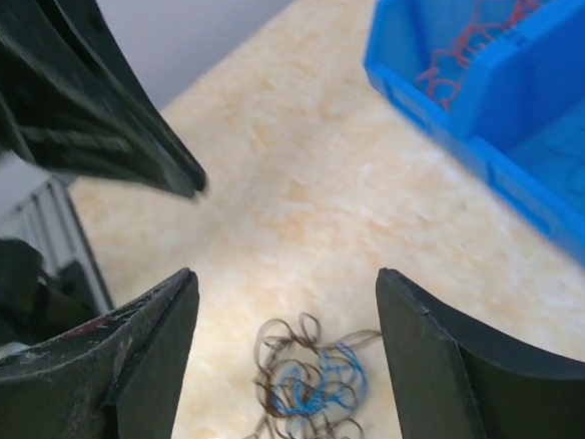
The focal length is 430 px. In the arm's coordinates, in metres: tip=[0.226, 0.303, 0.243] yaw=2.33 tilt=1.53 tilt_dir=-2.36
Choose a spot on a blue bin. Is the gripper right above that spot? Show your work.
Blue bin: pixel (582, 120)
Going straight down, the gripper lands at: (405, 421)
Gap right in the picture ≈ 0.200 m
Gap up in the picture ≈ 0.232 m
Picture right, in the arm's axes = (cos(yaw), sin(yaw)) = (cos(2.33), sin(2.33)) = (-0.688, 0.725)
Picture up, in the arm's axes = (-sin(yaw), cos(yaw)) = (-0.725, -0.688)
Move = gap right · picture right + gap up · picture up = 0.200 · (-0.688, 0.725) + 0.232 · (-0.725, -0.688) = (-0.306, -0.015) m
New position = tip + move = (0.226, 0.303) + (-0.306, -0.015) = (-0.080, 0.288) m
Length of the move = √((-0.306)² + (-0.015)²) = 0.306 m
Lined up (within 0.02 m)? 0.306 ≥ 0.02, so no
